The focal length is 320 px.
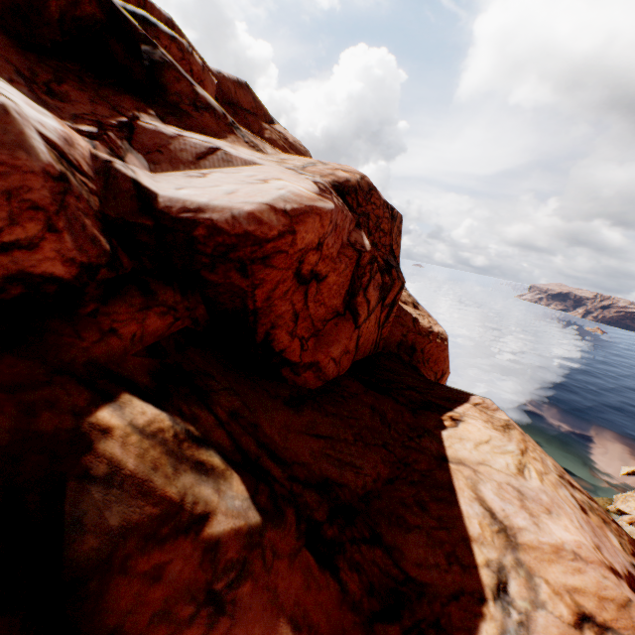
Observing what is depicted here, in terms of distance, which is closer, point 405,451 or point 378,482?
point 378,482

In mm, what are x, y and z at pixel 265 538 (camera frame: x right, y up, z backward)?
(-877, -3718, -5348)

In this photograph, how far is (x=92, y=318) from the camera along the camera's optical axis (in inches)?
236

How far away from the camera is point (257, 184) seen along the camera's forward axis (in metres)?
8.83

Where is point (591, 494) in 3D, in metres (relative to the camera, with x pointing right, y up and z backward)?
(28.46, -18.37, -32.94)

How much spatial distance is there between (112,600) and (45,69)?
12907mm

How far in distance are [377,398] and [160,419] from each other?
23.0 ft

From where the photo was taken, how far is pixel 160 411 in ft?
19.1

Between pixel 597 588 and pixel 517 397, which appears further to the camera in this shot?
pixel 517 397

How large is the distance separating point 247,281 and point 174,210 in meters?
2.44

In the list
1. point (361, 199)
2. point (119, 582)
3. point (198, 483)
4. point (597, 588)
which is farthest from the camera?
point (361, 199)

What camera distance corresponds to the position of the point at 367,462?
7.90 meters

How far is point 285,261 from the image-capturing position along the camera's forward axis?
312 inches

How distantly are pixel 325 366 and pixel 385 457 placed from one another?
3.27 metres

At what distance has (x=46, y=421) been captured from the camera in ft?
14.4

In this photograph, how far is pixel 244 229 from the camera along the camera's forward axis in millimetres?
7133

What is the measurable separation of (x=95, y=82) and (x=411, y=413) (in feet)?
48.0

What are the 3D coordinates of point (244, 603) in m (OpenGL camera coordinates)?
(-1.10, -4.33, -4.80)

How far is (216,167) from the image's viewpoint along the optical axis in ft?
34.9

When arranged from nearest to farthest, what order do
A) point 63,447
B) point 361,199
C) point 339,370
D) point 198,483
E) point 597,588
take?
point 63,447 < point 198,483 < point 597,588 < point 339,370 < point 361,199

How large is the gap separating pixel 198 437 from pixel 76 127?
26.3ft

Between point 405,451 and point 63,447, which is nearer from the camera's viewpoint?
point 63,447

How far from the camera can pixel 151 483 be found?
15.4ft
